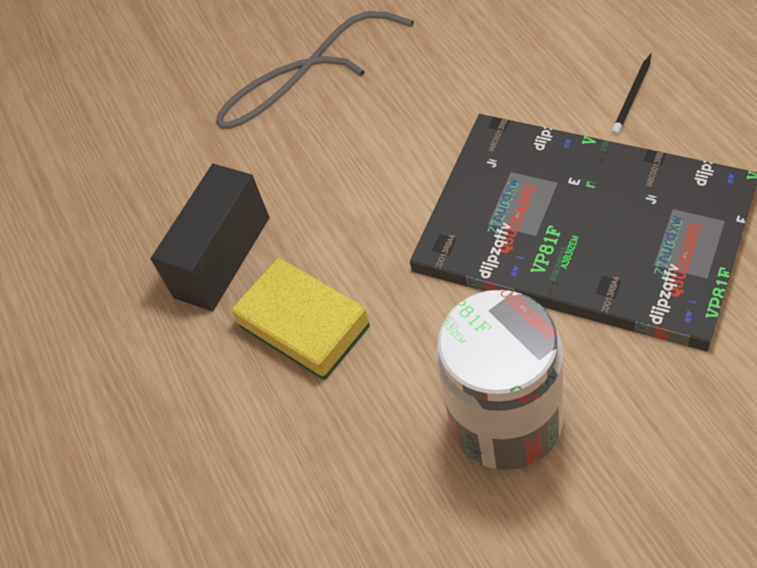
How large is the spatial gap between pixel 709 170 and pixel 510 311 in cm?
27.8

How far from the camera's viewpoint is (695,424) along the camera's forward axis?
29.86 inches

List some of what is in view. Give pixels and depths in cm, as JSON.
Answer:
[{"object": "jar", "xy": [502, 379], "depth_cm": 66.3}, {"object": "block", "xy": [211, 237], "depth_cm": 84.1}]

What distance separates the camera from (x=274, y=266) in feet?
2.815

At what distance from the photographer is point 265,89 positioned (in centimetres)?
101.2

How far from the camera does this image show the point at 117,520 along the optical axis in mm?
787

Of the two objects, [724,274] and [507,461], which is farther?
[724,274]

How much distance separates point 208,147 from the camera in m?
0.982

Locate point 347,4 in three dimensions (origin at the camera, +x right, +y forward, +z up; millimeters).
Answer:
(-32, 1061, 288)

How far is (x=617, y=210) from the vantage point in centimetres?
85.2

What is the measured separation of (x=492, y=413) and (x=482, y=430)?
0.033 m

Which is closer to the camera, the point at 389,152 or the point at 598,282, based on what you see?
the point at 598,282

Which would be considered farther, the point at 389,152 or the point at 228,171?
the point at 389,152

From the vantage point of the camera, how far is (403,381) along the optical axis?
81.4 cm

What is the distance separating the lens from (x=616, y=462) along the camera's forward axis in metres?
0.752

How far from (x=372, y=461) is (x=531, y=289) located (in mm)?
186

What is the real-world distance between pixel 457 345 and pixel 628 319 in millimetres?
183

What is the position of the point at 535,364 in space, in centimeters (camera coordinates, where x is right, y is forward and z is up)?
(10.1, 66.5, -5.2)
